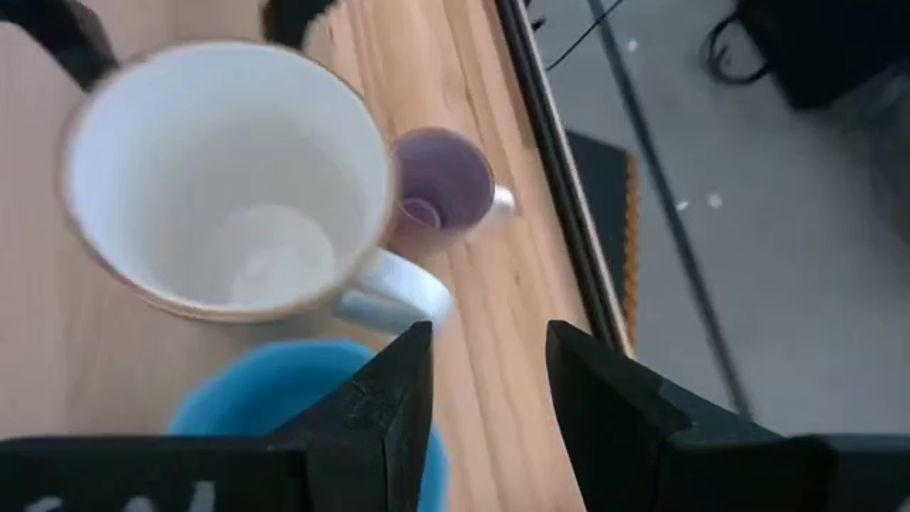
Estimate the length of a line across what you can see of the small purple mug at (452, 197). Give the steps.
Actual size ≈ 8.9 cm
Endpoints: (450, 243), (456, 133)
Size in pixels = √((456 − 450)² + (243 − 133)²) = 110 px
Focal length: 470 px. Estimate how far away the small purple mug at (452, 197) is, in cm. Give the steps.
Depth = focal length × actual size / size in pixels = 470 × 8.9 / 110 = 38.0 cm
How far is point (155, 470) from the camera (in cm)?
3.5
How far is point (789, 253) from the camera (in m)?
1.762
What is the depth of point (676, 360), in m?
1.459
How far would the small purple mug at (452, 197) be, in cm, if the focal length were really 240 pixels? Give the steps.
Depth = focal length × actual size / size in pixels = 240 × 8.9 / 110 = 19.4 cm
